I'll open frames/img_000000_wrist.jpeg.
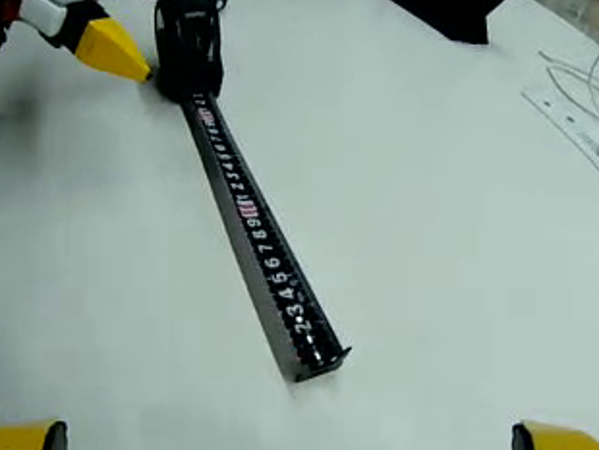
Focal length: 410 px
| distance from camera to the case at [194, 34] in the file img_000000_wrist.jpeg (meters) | 0.276 |
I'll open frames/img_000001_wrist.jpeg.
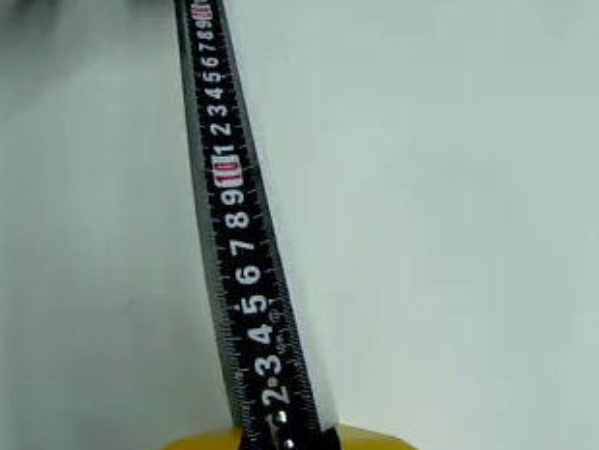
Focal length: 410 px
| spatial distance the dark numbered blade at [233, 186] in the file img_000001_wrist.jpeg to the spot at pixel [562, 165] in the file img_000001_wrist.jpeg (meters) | 0.154 |
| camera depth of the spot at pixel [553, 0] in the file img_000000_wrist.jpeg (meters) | 3.981 |
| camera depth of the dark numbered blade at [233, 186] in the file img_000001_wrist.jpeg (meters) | 0.144 |
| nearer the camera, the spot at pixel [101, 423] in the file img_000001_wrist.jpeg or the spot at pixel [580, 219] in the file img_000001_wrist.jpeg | spot at pixel [101, 423] in the file img_000001_wrist.jpeg |
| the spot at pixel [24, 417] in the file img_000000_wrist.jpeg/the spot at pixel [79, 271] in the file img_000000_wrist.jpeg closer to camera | spot at pixel [24, 417] in the file img_000000_wrist.jpeg |
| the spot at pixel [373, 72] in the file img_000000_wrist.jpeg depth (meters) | 0.382 |
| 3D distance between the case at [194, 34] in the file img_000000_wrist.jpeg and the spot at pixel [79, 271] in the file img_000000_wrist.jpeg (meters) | 0.189 |
